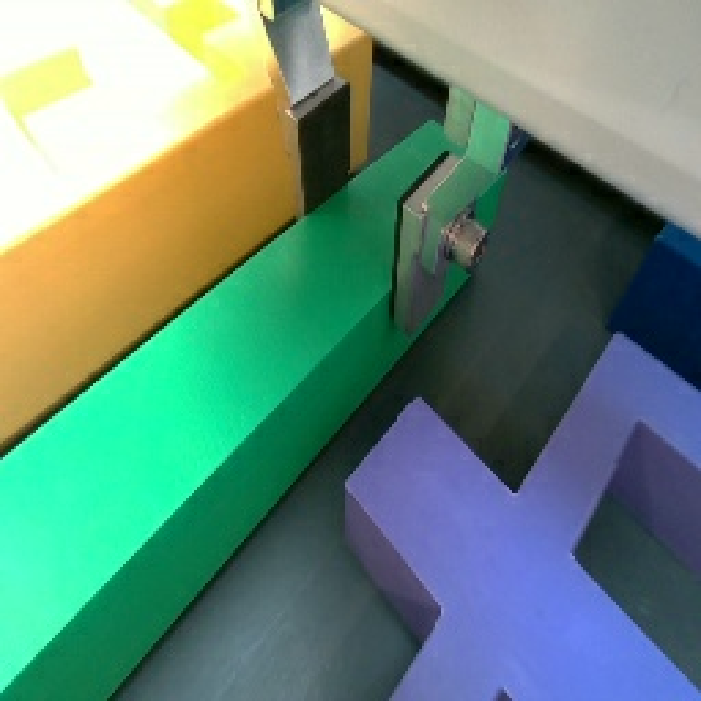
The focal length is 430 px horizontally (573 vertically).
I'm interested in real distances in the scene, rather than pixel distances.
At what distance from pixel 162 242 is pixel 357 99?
0.102 meters

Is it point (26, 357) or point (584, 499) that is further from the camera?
point (26, 357)

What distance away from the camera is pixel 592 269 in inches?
7.71

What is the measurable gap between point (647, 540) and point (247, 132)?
0.571 ft

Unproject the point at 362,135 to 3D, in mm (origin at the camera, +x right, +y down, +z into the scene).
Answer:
(10, -80, 212)

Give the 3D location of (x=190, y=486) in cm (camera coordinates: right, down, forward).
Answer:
(-3.8, 2.5, 10.6)

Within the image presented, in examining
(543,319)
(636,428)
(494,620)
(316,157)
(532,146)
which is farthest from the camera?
(532,146)

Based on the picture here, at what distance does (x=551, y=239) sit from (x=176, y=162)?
16.8cm

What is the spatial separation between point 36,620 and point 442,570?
0.089m

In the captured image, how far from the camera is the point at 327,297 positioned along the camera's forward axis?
5.49 inches

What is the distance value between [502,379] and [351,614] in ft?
0.287

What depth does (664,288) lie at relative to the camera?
15.5cm

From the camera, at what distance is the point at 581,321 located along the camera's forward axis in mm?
180

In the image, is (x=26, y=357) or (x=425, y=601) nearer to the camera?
(x=425, y=601)

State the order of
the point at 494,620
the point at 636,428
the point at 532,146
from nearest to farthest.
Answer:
the point at 494,620
the point at 636,428
the point at 532,146

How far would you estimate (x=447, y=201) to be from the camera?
0.120m

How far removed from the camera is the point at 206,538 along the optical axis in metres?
0.119

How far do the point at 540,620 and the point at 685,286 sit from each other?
0.112 metres

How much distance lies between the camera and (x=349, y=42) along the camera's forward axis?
0.587 feet

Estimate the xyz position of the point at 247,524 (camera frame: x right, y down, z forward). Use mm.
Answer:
(-30, 41, 134)

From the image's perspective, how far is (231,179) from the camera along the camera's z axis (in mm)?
165

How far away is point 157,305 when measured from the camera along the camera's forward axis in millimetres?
165
